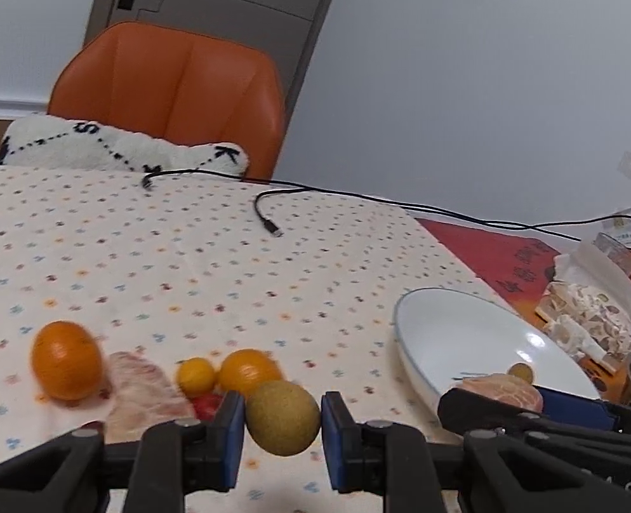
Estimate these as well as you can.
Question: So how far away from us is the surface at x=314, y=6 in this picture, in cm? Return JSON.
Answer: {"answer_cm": 171.1}

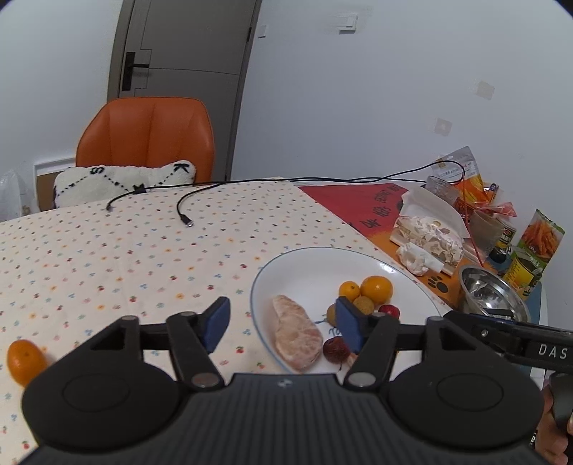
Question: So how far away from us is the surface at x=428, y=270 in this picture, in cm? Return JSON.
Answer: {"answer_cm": 40.9}

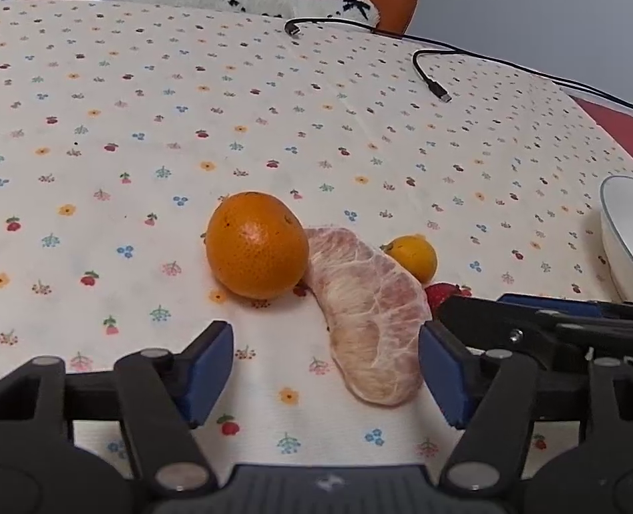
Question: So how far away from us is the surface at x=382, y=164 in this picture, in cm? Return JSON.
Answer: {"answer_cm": 30.5}

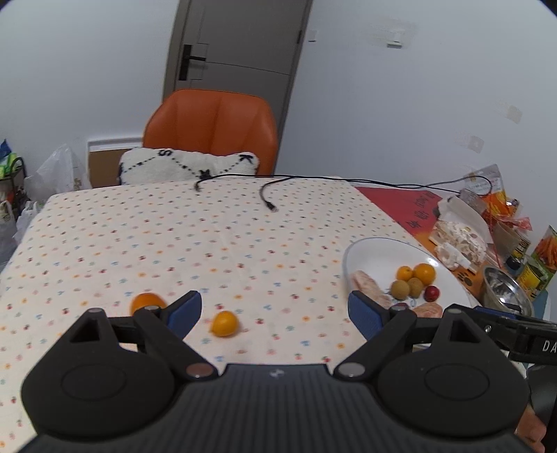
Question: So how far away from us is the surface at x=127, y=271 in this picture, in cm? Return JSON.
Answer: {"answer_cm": 27.1}

